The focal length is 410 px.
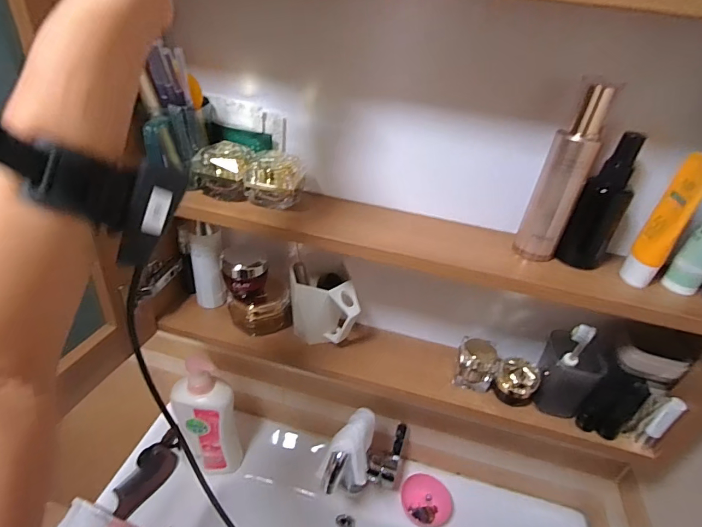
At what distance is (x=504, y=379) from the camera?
20.37 inches

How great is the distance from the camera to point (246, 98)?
19.33 inches

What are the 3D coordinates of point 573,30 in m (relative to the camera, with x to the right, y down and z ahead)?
(0.213, -0.222, 0.407)

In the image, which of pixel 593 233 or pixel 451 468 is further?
pixel 451 468

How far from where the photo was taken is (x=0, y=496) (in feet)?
0.603

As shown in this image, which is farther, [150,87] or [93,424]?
[93,424]

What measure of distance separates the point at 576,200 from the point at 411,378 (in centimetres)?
29.5

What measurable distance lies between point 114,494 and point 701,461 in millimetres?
890

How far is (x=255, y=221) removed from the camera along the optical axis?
0.467 m

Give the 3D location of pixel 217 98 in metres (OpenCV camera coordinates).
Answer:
(-0.160, -0.196, 0.495)

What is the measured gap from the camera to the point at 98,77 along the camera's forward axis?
222mm

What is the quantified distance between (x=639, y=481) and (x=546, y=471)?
0.505 ft

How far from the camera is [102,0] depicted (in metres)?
0.213

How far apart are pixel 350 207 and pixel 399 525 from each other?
58.3 centimetres

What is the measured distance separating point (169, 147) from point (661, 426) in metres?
0.650

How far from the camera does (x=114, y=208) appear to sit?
24.7cm

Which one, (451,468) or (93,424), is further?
(451,468)

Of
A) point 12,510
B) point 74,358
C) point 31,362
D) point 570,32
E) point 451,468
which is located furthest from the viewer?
point 451,468

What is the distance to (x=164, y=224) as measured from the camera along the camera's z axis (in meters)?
0.267

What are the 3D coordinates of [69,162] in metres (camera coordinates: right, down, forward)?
(-0.150, -0.054, 0.219)

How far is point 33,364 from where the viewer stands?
0.226m

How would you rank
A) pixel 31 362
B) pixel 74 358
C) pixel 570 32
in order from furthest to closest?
pixel 74 358, pixel 570 32, pixel 31 362

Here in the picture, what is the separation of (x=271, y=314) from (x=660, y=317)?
17.71 inches
